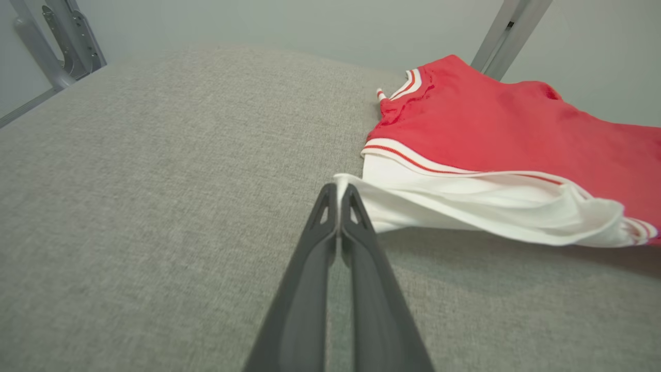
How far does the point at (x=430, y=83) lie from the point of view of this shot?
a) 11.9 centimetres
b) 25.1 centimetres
b)
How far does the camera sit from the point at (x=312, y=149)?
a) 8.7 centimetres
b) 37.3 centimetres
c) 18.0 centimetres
c)
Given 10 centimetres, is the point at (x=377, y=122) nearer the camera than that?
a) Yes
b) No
b)
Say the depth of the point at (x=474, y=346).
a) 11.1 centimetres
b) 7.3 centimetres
a)
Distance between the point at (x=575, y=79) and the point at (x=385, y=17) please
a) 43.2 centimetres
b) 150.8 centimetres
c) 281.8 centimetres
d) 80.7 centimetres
a)
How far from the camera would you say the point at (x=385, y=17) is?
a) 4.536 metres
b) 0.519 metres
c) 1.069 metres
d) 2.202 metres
b)
